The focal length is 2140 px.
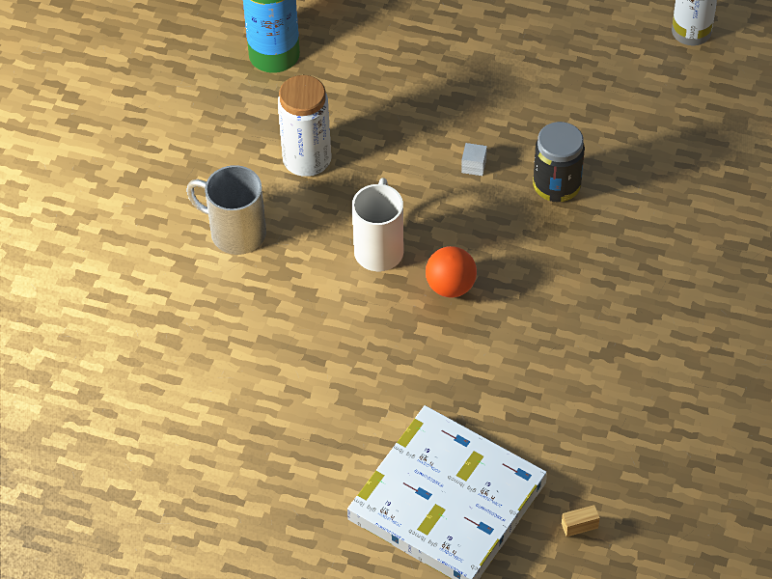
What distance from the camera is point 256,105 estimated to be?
310.9 centimetres

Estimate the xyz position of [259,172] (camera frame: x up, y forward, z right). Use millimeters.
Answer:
(167, 3040, -180)

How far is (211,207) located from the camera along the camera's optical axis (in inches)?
113.85

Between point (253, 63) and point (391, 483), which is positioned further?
point (253, 63)

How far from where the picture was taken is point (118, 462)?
277.3 cm

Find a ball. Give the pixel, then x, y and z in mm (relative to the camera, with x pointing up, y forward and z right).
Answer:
[451,271], at (24, 2860, 87)

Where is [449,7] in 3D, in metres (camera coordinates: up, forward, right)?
(0.424, 3.212, 0.095)

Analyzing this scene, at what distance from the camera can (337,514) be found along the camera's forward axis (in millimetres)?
2725

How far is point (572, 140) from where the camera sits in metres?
2.93

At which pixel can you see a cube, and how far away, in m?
(474, 159), 3.008 m

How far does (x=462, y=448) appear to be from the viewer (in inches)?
108.01

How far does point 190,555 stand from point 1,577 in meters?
0.24

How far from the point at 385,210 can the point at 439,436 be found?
1.158 ft

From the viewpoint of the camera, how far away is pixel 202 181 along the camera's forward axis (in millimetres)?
2919

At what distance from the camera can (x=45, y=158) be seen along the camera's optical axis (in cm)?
306.0

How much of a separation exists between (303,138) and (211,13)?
359 mm

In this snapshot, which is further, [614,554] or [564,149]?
[564,149]

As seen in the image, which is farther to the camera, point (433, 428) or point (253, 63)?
point (253, 63)

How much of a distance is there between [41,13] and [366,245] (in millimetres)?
686
